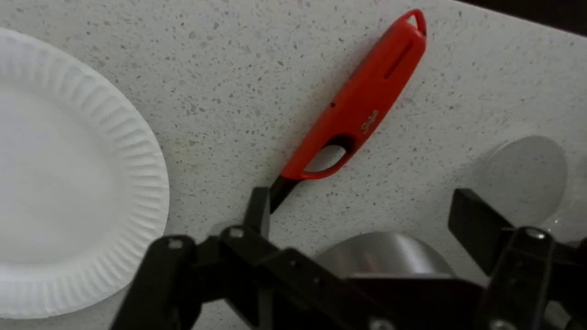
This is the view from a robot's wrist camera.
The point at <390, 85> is 3.0 centimeters above the countertop.
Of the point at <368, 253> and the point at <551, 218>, the point at <551, 218> is lower.
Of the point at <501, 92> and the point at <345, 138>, the point at <501, 92> is lower.
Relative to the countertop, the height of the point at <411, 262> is 4.5 centimeters.
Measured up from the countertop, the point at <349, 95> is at 2.8 centimeters.
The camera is 26.0 centimeters above the countertop.
